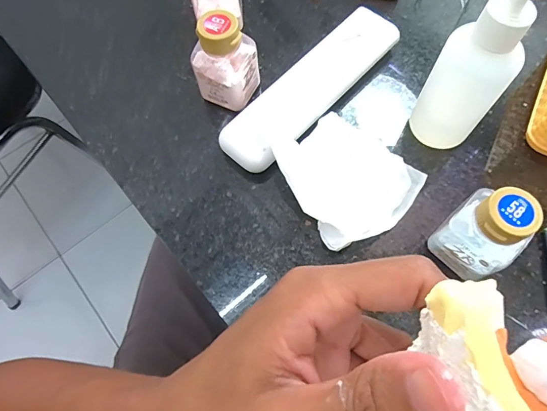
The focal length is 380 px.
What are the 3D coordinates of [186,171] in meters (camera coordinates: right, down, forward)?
(-0.068, -0.027, 0.301)

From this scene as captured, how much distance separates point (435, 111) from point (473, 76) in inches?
1.66

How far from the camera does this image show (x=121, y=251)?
119.8 centimetres

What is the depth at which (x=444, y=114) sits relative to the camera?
10.55 inches

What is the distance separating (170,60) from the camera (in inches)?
13.34

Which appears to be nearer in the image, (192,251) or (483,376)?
(483,376)

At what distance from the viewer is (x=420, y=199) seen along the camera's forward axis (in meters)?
0.286

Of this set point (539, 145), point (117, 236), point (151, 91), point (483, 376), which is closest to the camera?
point (483, 376)

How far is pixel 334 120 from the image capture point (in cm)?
30.8

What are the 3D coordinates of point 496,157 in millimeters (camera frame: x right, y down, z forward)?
(176, -38, 297)

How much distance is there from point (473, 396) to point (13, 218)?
117.7cm

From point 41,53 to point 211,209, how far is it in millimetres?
235

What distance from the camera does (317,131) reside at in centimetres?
29.9

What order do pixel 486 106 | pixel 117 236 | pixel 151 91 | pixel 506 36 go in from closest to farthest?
pixel 506 36 < pixel 486 106 < pixel 151 91 < pixel 117 236

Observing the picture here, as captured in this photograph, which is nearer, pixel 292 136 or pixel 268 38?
pixel 292 136

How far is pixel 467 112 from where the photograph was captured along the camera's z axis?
0.834 feet

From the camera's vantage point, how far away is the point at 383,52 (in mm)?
321

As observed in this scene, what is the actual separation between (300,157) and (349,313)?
16.5cm

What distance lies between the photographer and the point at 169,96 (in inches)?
12.77

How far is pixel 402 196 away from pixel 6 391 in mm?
299

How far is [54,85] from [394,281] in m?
0.340

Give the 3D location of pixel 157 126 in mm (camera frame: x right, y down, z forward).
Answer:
(-95, -65, 315)

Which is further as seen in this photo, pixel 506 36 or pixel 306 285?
pixel 506 36
